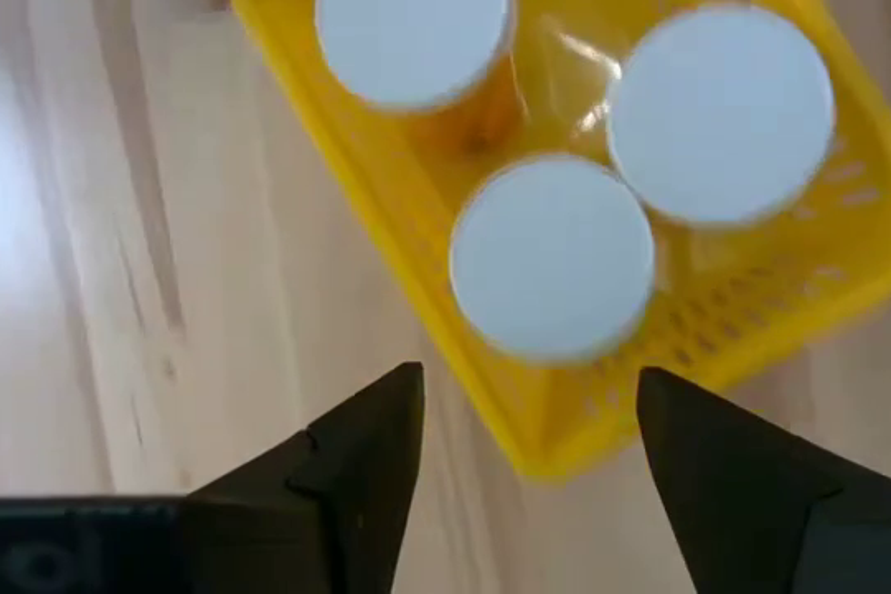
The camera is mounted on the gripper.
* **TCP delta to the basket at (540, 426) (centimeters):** 0 right, 2 down, 2 forward
